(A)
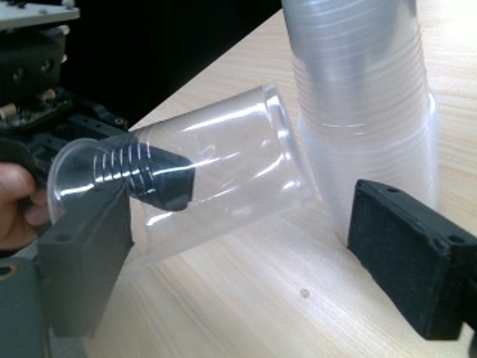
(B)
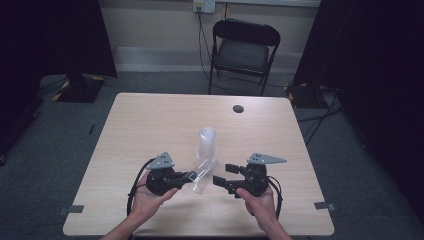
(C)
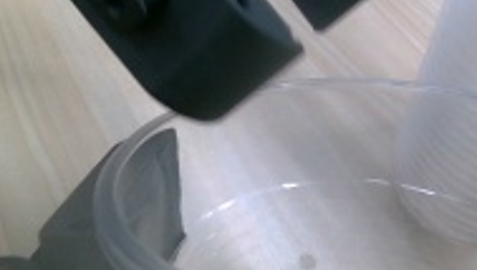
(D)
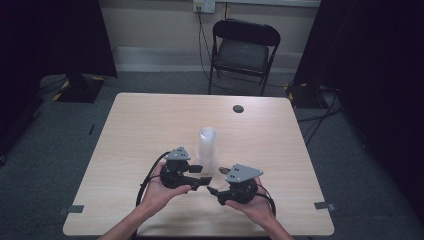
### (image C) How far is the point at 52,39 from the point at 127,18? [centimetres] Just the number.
21.0

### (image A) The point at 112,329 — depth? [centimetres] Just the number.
26.3

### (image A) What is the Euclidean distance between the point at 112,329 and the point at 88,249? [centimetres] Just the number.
23.8

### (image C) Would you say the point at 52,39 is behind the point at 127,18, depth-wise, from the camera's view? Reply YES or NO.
YES

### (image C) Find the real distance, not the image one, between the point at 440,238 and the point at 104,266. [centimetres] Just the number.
15.2

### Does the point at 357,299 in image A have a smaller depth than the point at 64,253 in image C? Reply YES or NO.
NO

